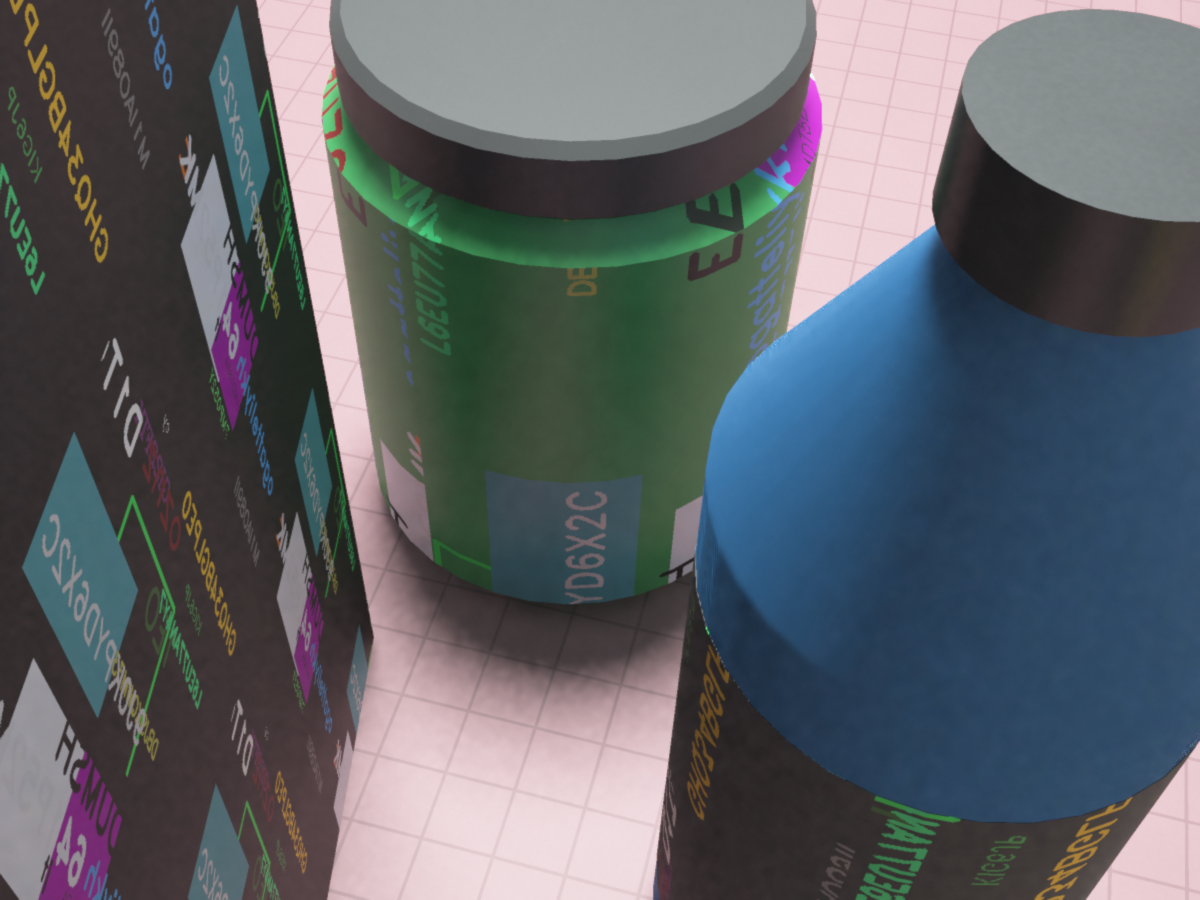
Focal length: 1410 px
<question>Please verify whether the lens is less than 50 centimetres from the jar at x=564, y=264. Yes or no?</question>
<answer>Yes</answer>
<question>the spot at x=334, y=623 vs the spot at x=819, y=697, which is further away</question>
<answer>spot at x=334, y=623</answer>
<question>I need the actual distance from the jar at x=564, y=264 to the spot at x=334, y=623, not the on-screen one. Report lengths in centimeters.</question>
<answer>7.7</answer>
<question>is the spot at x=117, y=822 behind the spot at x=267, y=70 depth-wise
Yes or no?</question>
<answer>No</answer>
